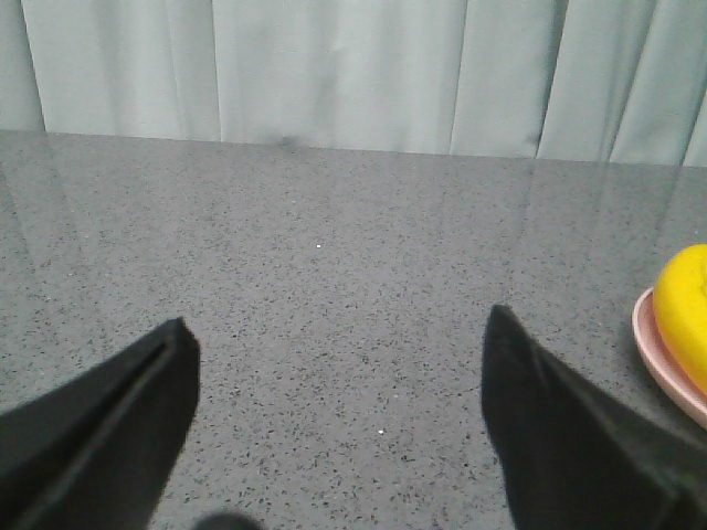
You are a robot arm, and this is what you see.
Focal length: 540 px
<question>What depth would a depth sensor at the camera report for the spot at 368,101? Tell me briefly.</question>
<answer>Looks like 0.715 meters.</answer>
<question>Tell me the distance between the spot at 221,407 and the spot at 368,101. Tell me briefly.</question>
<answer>The distance is about 0.490 meters.</answer>
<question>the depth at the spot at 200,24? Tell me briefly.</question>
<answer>0.683 meters or so.</answer>
